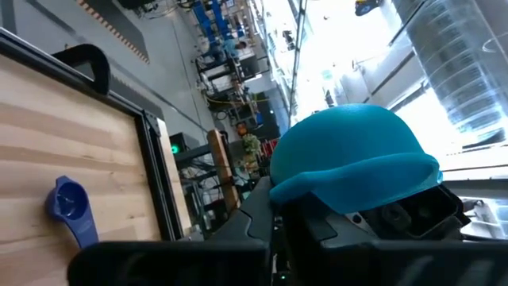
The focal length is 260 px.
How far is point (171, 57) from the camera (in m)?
4.437
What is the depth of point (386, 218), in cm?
20.9
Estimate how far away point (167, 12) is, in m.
4.848
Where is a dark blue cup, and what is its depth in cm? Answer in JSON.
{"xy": [70, 205], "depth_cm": 33.2}
